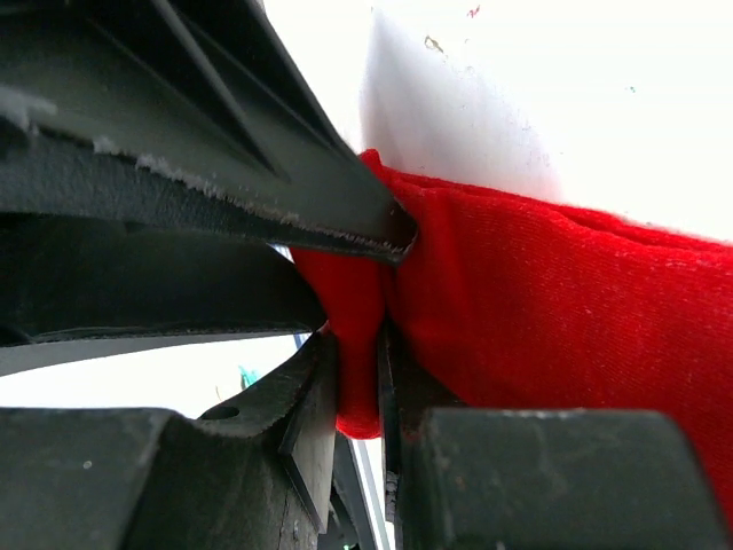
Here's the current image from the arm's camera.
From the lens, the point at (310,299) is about 13 centimetres away.
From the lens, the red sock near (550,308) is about 9 centimetres away.
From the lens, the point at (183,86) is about 7 centimetres away.
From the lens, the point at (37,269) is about 9 centimetres away.
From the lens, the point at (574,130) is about 8 centimetres away.
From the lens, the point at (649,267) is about 7 centimetres away.
